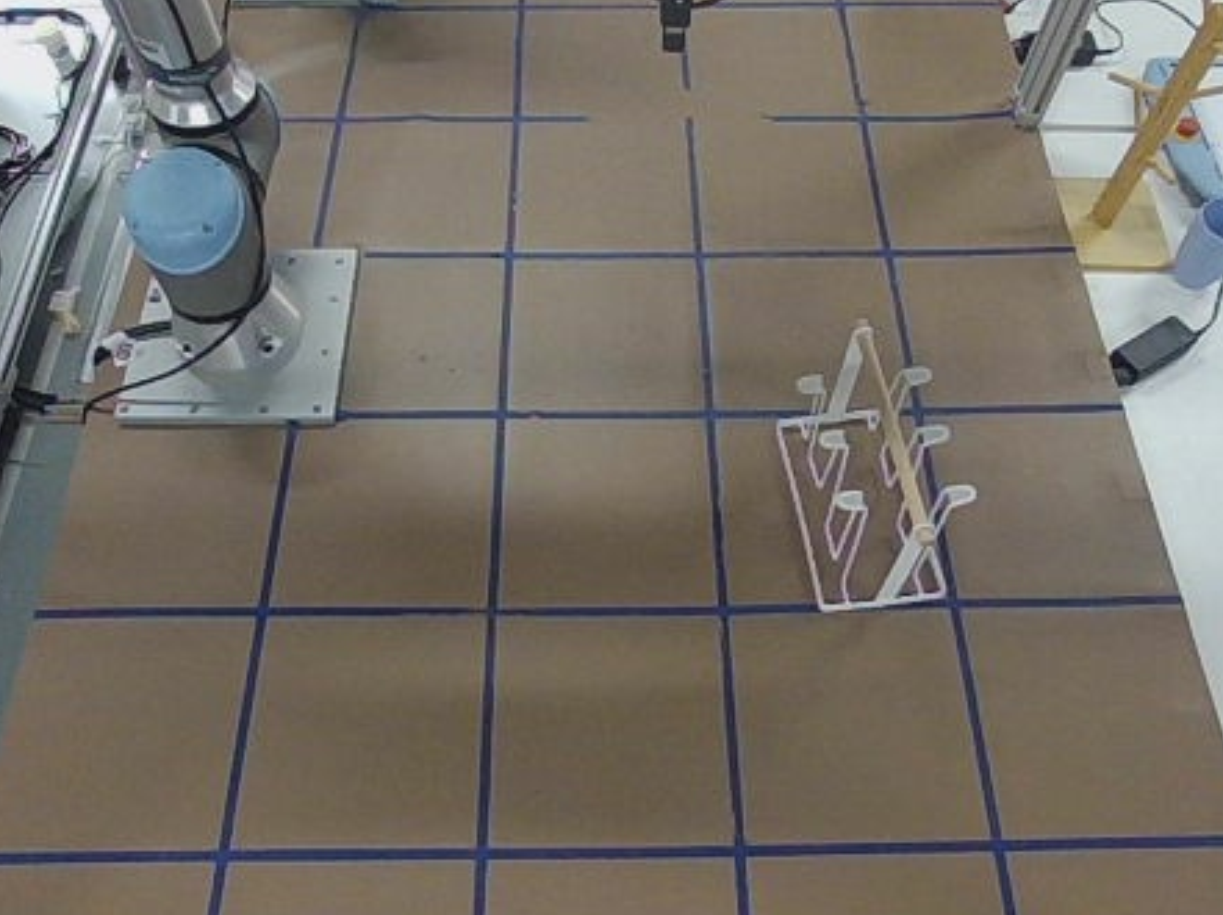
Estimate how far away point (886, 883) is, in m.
0.93
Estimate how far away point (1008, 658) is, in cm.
103.1
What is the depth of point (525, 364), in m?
1.21
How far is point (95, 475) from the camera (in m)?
1.15
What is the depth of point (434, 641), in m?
1.05
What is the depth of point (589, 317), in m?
1.25
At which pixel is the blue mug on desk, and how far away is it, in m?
(1221, 234), 1.296 m
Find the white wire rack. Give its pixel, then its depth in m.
(872, 511), 1.117 m
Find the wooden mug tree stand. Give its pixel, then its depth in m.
(1107, 223), 1.397 m
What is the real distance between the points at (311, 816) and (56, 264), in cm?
176.0
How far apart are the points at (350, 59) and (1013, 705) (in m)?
1.23
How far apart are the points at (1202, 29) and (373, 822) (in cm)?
122.7
